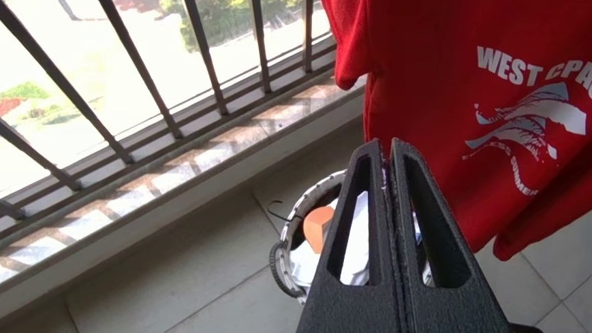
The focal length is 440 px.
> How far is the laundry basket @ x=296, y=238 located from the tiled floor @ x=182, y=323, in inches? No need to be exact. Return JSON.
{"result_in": 18}
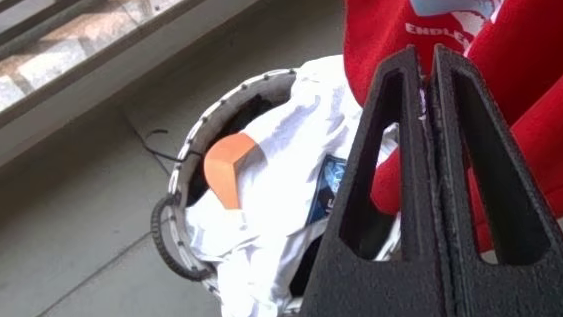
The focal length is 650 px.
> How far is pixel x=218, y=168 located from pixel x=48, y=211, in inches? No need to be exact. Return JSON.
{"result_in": 18}
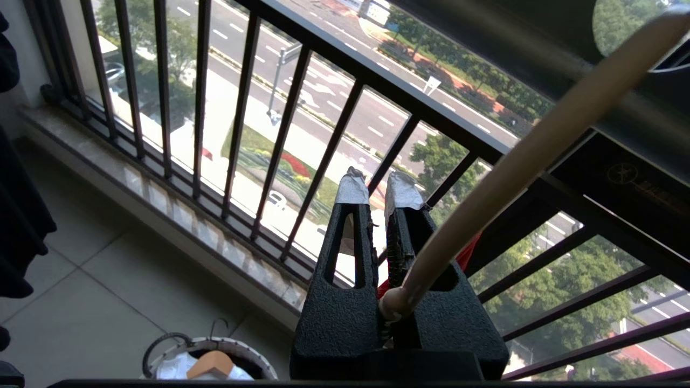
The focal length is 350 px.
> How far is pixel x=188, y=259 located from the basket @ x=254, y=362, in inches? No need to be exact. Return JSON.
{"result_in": 24}
